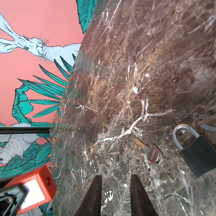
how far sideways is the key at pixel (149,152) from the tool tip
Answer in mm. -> Right: 53 mm
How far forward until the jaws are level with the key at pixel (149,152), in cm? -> 7.1 cm
